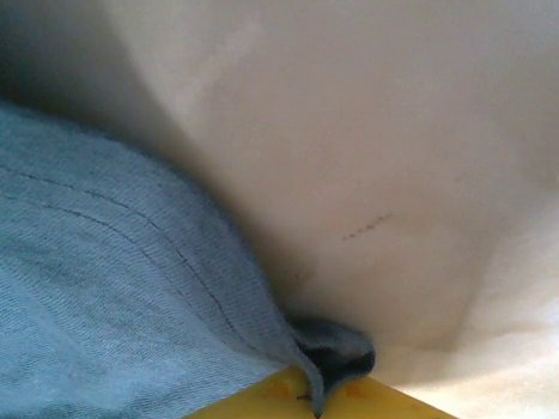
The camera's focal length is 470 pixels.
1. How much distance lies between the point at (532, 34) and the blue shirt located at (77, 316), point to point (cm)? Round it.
8 centimetres.
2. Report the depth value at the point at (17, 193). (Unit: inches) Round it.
3 inches.
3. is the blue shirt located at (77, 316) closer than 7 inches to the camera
Yep.
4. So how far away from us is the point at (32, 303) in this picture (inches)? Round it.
3 inches.
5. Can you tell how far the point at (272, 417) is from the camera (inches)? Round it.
3 inches.
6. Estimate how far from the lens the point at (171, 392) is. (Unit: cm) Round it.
10 centimetres.
